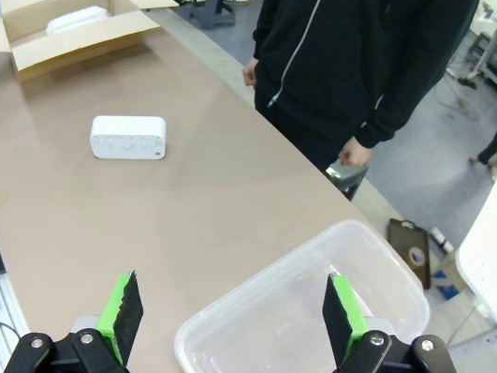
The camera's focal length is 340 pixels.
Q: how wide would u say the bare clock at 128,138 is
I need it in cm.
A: about 7.8 centimeters
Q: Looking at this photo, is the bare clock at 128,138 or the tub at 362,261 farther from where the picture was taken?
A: the bare clock
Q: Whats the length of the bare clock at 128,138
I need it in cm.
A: about 13.6 centimeters
